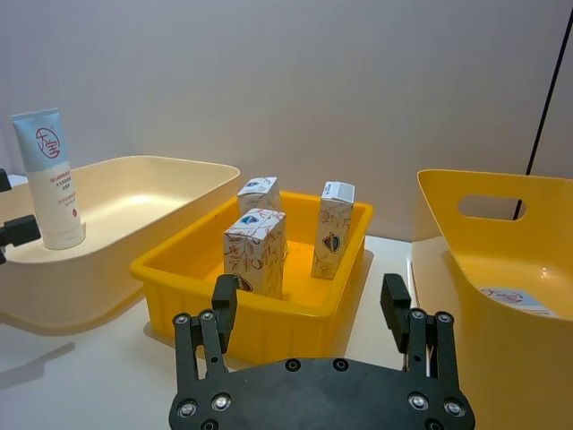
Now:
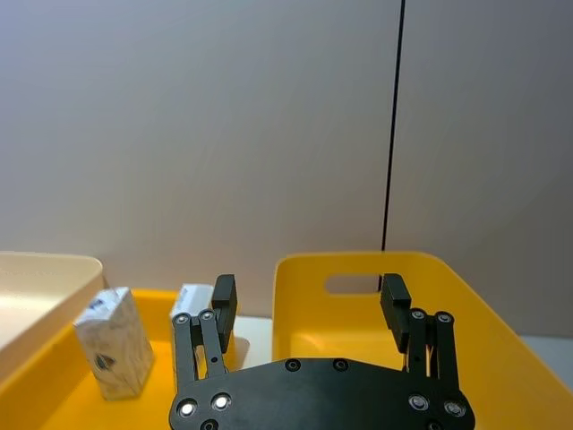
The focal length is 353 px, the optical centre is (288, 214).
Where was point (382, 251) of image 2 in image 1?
[527, 175]
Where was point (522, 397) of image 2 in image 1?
out of view
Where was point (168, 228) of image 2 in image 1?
[305, 140]
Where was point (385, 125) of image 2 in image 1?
[559, 31]
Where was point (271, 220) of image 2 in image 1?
[409, 136]
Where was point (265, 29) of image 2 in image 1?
out of view
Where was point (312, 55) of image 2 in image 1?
out of view
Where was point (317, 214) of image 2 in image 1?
[459, 131]
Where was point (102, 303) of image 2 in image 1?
[258, 183]
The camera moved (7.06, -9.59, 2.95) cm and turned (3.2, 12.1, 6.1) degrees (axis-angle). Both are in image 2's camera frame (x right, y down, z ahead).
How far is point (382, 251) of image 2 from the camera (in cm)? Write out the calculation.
Match in image 1: (527, 175)
Lens distortion: small
Corrected for the turn = (527, 175) rotated by (-3.2, -12.1, -6.1) degrees = (426, 179)
Shift in y = 179 - 251 = -72 px
Pixels from centre = 179 - 214 = -35 px
Depth = (focal length · move down - pixels from centre · move ahead) / shift = (353 · (-9.59) - (-35) · 2.95) / (-72) = (-3385.27 - (-103.25)) / (-72) = -3282.02 / (-72) = 45.6 cm
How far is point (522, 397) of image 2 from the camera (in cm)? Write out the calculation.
Match in image 1: out of view, so can't triangulate
Depth ≈ 27.8 cm
